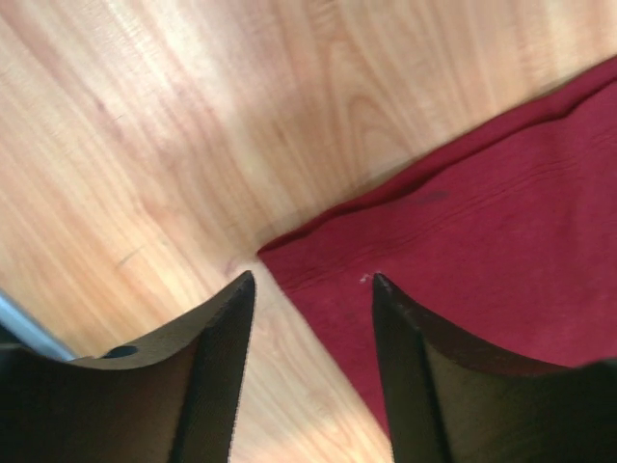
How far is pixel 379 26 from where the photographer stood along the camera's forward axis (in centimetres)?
12.4

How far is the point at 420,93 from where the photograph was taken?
0.14 m

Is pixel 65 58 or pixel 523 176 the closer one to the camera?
pixel 65 58

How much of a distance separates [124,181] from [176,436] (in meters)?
0.10

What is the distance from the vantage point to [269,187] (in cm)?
14.6

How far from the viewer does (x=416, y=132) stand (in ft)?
0.46

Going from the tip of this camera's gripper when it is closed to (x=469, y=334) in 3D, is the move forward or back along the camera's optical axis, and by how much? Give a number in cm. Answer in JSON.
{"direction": "back", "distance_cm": 5.9}

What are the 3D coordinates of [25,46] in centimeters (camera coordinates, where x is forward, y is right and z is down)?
(11.7, -9.1, -5.9)

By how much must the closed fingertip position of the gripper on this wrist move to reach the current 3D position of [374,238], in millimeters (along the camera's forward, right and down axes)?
(8, 26, -19)

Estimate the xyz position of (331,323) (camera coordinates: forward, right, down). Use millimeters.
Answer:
(176, 7, 42)

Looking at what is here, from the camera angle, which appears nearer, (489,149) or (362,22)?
(362,22)

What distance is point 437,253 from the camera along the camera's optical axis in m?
0.16

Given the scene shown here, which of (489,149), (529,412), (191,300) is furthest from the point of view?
(191,300)

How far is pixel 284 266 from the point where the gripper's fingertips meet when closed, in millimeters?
17

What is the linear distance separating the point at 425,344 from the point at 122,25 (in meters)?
0.13

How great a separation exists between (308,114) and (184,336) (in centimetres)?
8.7

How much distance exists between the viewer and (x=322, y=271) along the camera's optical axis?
16.2 cm

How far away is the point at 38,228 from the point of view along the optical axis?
144 mm

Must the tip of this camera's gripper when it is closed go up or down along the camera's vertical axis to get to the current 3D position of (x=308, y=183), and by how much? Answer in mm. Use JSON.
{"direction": "up", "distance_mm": 40}

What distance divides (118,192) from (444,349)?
0.13m

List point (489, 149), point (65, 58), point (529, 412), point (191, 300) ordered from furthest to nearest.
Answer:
point (191, 300) → point (489, 149) → point (65, 58) → point (529, 412)

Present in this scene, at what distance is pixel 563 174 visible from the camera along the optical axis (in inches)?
5.93

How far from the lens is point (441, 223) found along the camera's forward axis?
157 millimetres

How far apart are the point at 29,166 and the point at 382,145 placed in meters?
0.13

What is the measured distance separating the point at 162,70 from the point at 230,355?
0.09m

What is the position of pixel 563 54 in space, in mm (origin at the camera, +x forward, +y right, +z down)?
(133, 89, -64)

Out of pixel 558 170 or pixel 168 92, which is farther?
pixel 558 170
